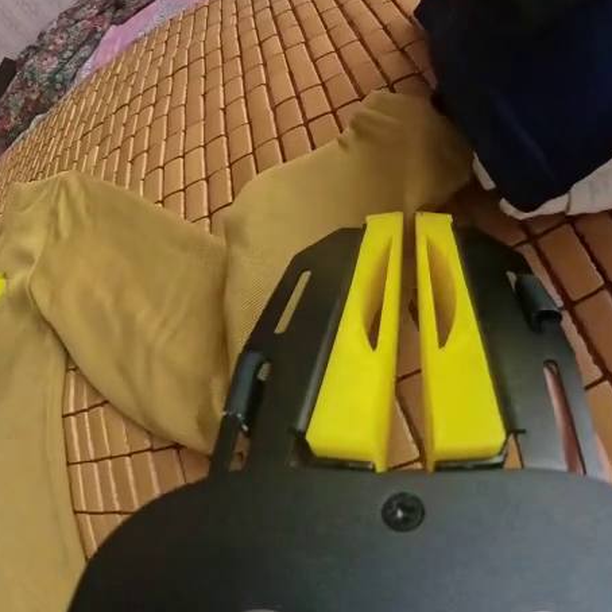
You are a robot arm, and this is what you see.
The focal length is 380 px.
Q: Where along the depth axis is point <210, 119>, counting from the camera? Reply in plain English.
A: The camera's distance to point <210, 119> comes out to 28.6 centimetres.
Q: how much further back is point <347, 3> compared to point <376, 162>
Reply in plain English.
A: Along the optical axis, point <347, 3> is offset behind point <376, 162> by 8.7 centimetres.
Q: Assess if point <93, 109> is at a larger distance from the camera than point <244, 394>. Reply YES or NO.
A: YES
